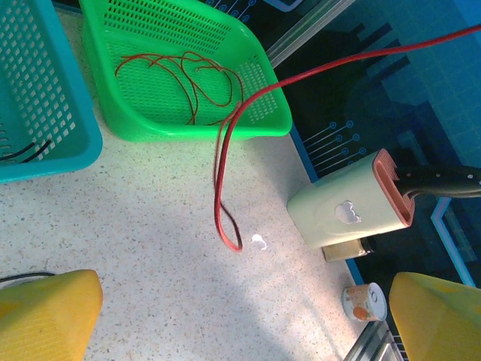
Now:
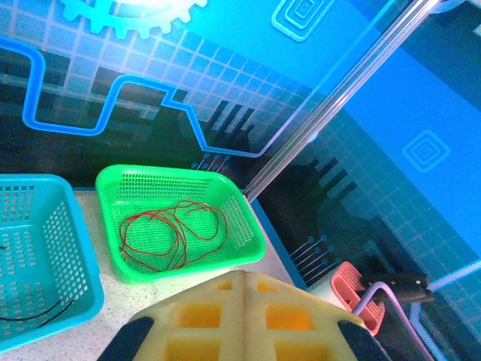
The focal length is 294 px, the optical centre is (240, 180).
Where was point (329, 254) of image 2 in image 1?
[352, 143]
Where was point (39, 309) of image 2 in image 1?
[2, 152]
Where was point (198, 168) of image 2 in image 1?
[215, 7]
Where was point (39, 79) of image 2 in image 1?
out of view
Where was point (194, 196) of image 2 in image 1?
[205, 49]
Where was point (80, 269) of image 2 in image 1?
[60, 99]
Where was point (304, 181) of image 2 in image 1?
[338, 53]
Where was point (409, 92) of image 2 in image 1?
out of view
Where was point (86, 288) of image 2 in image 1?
[72, 126]
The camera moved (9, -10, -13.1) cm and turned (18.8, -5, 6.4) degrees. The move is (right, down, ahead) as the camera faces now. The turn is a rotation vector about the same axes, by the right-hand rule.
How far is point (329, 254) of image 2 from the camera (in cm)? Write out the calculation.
In image 1: (352, 143)
Lens distortion: small
Without the rotation = (352, 143) rotated by (-18.8, 5, -6.4) degrees = (384, 226)
Parallax in x = 384 - 329 = 55 px
Pixels from centre = 384 - 240 = 144 px
Depth = (focal length * move right - pixels from centre * move ahead) / parallax = (294 * 9 - 144 * (-13.1)) / 55 = (2646 - (-1886.4)) / 55 = 4532.4 / 55 = 82.4 cm
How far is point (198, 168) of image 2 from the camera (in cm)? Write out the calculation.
In image 1: (215, 7)
Lens distortion: small
Without the rotation = (215, 7) rotated by (-18.8, 5, -6.4) degrees = (231, 122)
Parallax in y = 122 - 168 = -46 px
Pixels from centre = 122 - 180 = -58 px
Depth = (focal length * move down - pixels from centre * move ahead) / parallax = (294 * (-10) - (-58) * (-13.1)) / (-46) = (-2940 - 759.8) / (-46) = -3699.8 / (-46) = 80.4 cm
